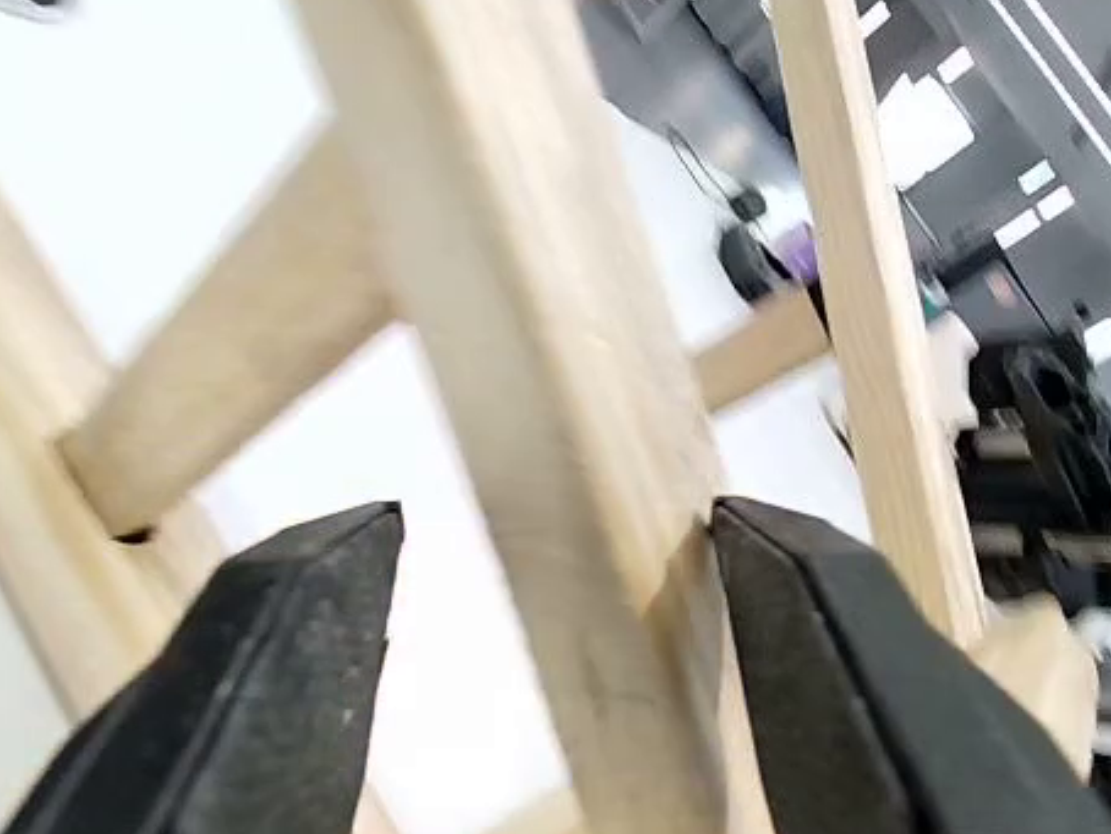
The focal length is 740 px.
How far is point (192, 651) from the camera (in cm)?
6.2
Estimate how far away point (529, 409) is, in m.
0.089
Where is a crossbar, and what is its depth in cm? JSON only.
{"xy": [219, 377], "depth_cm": 13.6}
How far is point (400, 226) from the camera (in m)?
0.091
